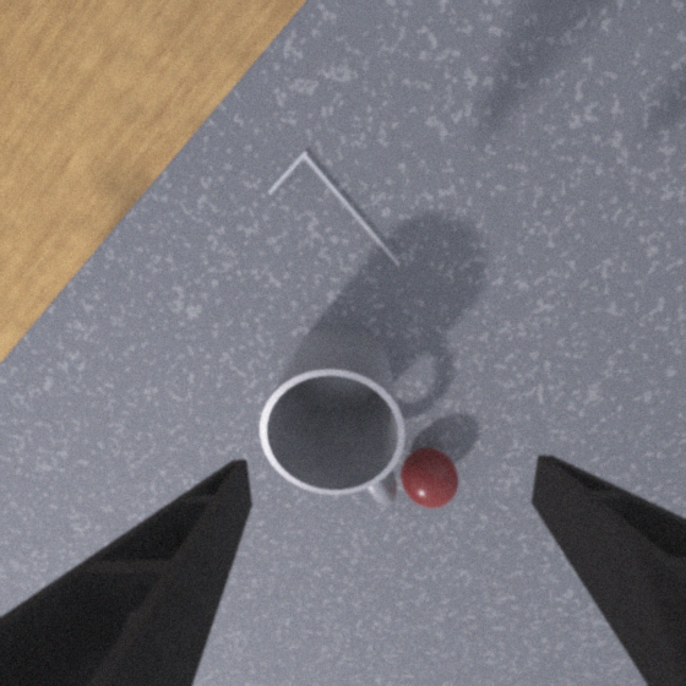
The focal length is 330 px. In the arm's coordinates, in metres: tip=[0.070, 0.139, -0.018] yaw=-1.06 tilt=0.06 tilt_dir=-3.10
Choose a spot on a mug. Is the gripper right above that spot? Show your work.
Mug: at (336, 415)
Going straight down, the gripper lands at: (378, 388)
Offset right in the image ~ -0.025 m
Offset up in the image ~ -0.056 m
Image right, in the arm's axes = (cos(yaw), sin(yaw)) = (cos(-1.06), sin(-1.06)) = (0.489, -0.872)
Image up, in the arm's axes = (-sin(yaw), cos(yaw)) = (0.872, 0.489)
Move = offset right * image right + offset up * image up = -0.025 * (0.489, -0.872) + (-0.056) * (0.872, 0.489) = (-0.061, -0.006) m
New position = tip + move = (0.070, 0.139) + (-0.061, -0.006) = (0.009, 0.133) m
Length of the move = sqrt((-0.061)**2 + (-0.006)**2) = 0.061 m
Lined up (within 0.02 m)? 0.061 >= 0.02, so no
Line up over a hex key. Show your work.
Hex key: at (337, 195)
Going straight down, the gripper lands at: (378, 388)
Offset right in the image ~ -0.019 m
Offset up in the image ~ 0.089 m
Image right, in the arm's axes = (cos(yaw), sin(yaw)) = (cos(-1.06), sin(-1.06)) = (0.489, -0.872)
Image up, in the arm's axes = (-sin(yaw), cos(yaw)) = (0.872, 0.489)
Move = offset right * image right + offset up * image up = -0.019 * (0.489, -0.872) + 0.089 * (0.872, 0.489) = (0.068, 0.060) m
New position = tip + move = (0.070, 0.139) + (0.068, 0.060) = (0.138, 0.199) m
Length of the move = sqrt(0.068**2 + 0.060**2) = 0.091 m
Lined up already (within 0.02 m)? 0.091 >= 0.02, so no
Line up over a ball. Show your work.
Ball: at (429, 478)
Going straight down, the gripper lands at: (378, 388)
Offset right in the image ~ 0.037 m
Offset up in the image ~ -0.088 m
Image right, in the arm's axes = (cos(yaw), sin(yaw)) = (cos(-1.06), sin(-1.06)) = (0.489, -0.872)
Image up, in the arm's axes = (-sin(yaw), cos(yaw)) = (0.872, 0.489)
Move = offset right * image right + offset up * image up = 0.037 * (0.489, -0.872) + (-0.088) * (0.872, 0.489) = (-0.059, -0.075) m
New position = tip + move = (0.070, 0.139) + (-0.059, -0.075) = (0.011, 0.064) m
Length of the move = sqrt((-0.059)**2 + (-0.075)**2) = 0.095 m
Lined up already (within 0.02 m)? 0.095 >= 0.02, so no
